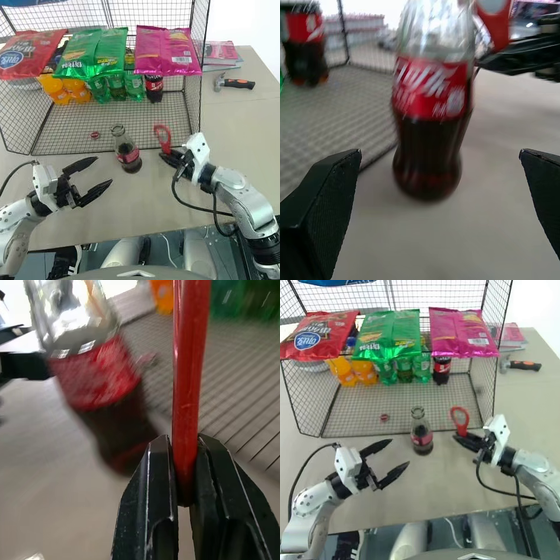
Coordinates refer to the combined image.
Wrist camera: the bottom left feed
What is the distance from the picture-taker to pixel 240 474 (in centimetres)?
6.6

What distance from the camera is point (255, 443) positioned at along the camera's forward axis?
197mm

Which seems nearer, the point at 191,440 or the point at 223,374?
the point at 191,440

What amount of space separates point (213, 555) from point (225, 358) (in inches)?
11.55

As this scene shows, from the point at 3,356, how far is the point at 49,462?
11.1 cm

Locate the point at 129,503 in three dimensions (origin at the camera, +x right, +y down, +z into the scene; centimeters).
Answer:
(-0.3, 2.2, 6.3)

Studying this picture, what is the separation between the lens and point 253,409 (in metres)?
0.228

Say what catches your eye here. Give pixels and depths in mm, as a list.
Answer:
- opener (190, 365): 64 mm

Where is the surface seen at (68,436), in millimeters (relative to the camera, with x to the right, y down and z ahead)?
(-81, 19, 278)

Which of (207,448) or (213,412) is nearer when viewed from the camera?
(207,448)

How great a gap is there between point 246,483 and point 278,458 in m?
0.143

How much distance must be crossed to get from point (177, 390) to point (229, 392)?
0.212 m

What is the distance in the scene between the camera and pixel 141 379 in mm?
163

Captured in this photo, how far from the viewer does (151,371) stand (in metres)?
0.330

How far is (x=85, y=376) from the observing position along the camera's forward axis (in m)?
0.144

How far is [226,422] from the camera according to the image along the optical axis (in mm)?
225

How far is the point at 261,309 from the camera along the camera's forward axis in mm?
328

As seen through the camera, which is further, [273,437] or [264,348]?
[264,348]
